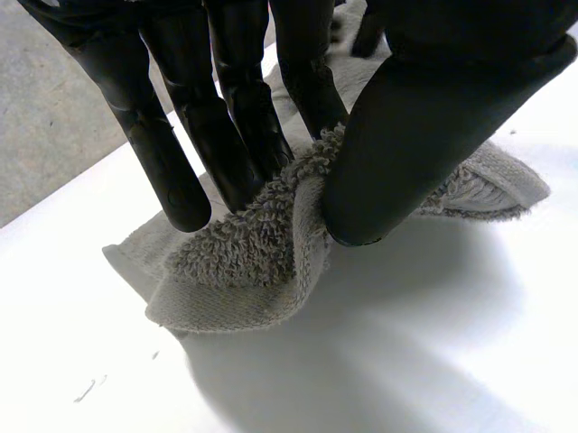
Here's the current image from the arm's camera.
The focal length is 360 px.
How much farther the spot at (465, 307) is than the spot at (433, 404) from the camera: 25 mm.
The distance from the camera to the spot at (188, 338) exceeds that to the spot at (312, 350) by 45 mm.
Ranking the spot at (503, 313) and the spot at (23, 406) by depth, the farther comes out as the spot at (23, 406).
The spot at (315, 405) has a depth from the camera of 156 mm.
